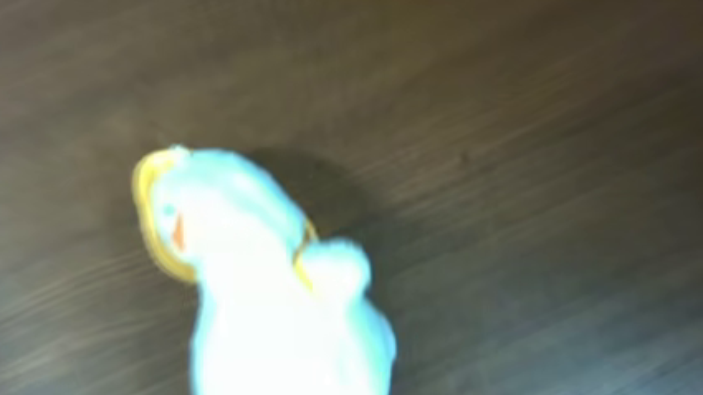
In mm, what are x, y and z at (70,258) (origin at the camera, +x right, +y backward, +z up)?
(-128, -229, -28)

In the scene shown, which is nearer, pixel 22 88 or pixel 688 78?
pixel 22 88

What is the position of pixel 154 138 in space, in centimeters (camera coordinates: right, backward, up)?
(-9.3, -24.7, 2.8)

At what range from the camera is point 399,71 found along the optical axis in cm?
27.6

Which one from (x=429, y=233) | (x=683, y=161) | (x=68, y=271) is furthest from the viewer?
(x=683, y=161)

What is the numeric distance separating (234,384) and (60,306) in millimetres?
105

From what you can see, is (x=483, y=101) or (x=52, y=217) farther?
(x=483, y=101)

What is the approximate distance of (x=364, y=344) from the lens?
18.0 centimetres

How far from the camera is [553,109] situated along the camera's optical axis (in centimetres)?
28.7

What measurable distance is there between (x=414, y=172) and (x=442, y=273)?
0.050 meters

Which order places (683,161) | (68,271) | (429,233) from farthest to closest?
1. (683,161)
2. (429,233)
3. (68,271)

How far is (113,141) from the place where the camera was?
24.3 centimetres

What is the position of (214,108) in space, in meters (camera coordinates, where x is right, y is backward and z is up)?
(-0.066, -0.255, 0.043)

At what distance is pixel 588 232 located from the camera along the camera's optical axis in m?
0.277

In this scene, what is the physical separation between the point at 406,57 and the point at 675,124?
14.3 centimetres

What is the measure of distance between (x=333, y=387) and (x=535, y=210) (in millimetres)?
149

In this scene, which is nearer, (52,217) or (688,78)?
(52,217)

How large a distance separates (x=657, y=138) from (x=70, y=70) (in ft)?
0.965

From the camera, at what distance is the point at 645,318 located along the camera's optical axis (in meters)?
0.274

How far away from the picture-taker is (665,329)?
0.901ft

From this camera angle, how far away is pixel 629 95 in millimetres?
297

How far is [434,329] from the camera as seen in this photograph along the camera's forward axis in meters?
0.254

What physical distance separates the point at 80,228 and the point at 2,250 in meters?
0.036
